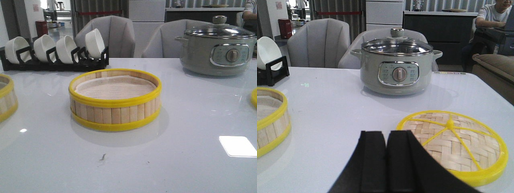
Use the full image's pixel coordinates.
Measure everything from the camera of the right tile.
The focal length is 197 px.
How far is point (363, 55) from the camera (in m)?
0.615
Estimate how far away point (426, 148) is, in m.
0.362
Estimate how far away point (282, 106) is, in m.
0.420
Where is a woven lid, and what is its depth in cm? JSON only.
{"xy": [458, 146], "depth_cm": 36.1}
